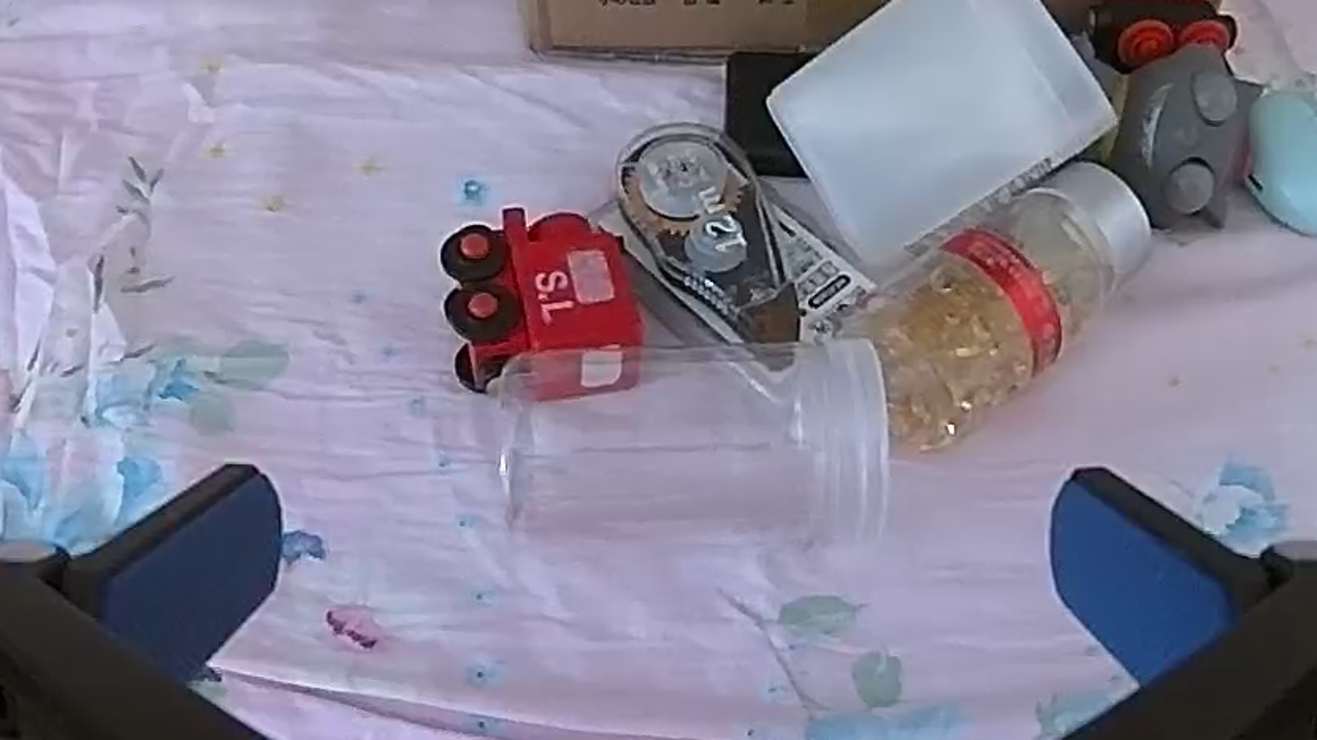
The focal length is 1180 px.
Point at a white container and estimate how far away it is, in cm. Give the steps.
Pixel: (937, 102)
Edges: (813, 187), (1059, 27)
Size in the image = sqrt((1059 - 813)^2 + (187 - 27)^2) = 293 px
Actual size ≈ 8.2 cm
Distance = focal length * actual size / size in the image = 1180 * 8.2 / 293 = 33.0 cm
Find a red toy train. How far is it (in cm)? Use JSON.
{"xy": [549, 308], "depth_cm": 31.1}
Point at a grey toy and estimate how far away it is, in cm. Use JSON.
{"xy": [1191, 133], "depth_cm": 33.6}
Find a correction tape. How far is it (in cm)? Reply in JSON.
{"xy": [699, 213], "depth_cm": 34.1}
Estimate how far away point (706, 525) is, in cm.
29.7
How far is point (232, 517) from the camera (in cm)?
12.8
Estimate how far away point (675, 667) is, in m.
0.271
